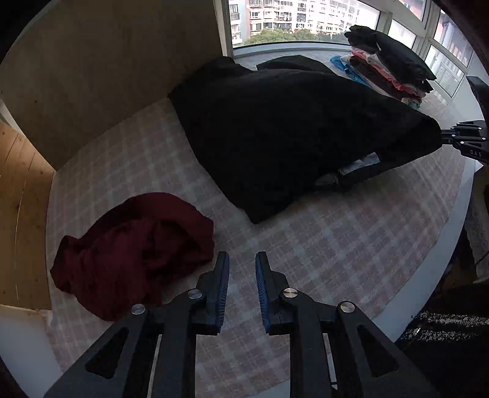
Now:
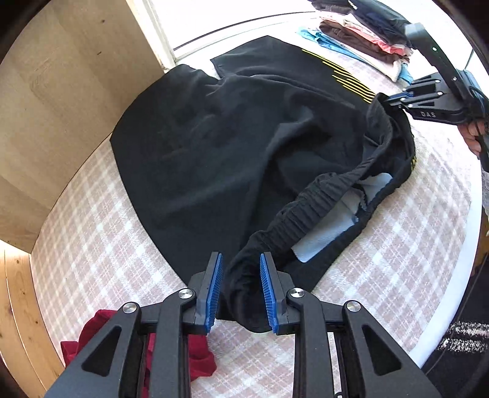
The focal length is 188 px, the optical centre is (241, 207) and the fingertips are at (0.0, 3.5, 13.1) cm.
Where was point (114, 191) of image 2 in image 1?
[168, 131]
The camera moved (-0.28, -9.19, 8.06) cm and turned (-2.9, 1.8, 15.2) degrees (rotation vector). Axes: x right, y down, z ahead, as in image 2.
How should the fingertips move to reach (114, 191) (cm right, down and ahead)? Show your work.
Same point in image 1: (168, 131)
Lens distortion: too large to triangulate
Depth by eye ≈ 21.7 cm
Right of the camera ≈ -17.7 cm
Down from the camera ≈ -2.2 cm
From the fingertips = (right, down, depth) − fingertips = (-17.7, -2.2, 21.7) − (0.0, 3.5, 13.1) = (-17.7, -5.7, 8.6) cm
Between the fingers? no
